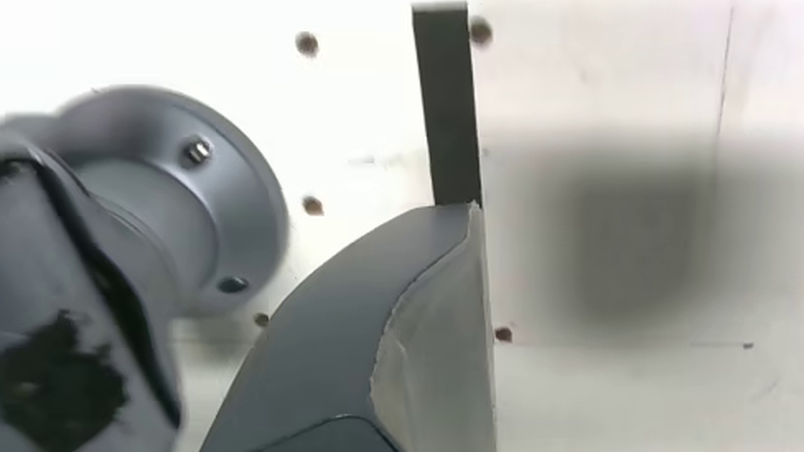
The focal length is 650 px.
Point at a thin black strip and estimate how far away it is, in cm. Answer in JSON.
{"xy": [440, 25], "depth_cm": 23.0}
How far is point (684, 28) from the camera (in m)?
0.224
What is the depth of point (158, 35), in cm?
23.9
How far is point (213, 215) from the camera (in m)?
0.254
